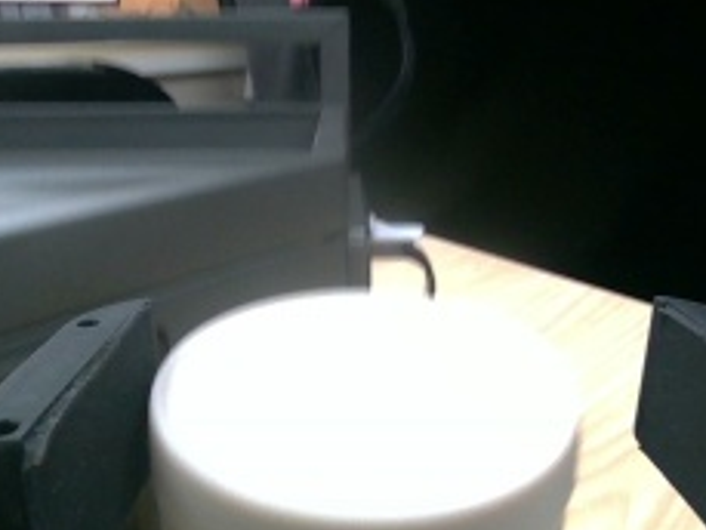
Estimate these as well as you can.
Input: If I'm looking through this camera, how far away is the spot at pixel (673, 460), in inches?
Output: 3.8 inches
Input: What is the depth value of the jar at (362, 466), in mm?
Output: 72 millimeters
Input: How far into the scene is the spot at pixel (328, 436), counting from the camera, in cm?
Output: 7.7 centimeters
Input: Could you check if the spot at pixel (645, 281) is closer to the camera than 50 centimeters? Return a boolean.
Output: false
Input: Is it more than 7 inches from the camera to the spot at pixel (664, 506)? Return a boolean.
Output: true
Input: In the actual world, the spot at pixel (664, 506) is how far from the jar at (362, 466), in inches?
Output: 9.6 inches
